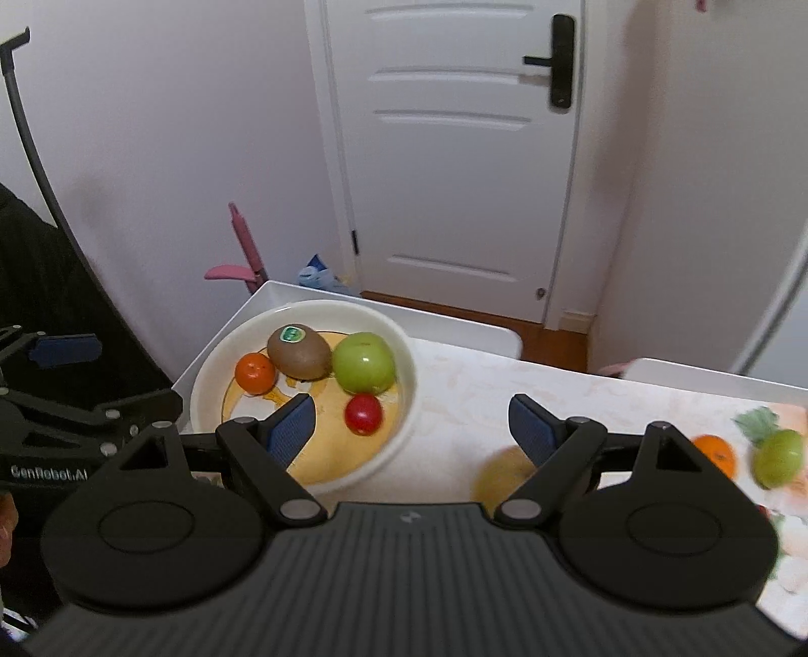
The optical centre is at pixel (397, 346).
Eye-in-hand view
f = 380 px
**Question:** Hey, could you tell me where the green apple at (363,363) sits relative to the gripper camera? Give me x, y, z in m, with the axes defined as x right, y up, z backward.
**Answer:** (-0.035, -0.041, -0.288)

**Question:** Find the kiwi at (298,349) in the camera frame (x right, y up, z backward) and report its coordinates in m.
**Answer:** (-0.094, -0.033, -0.311)

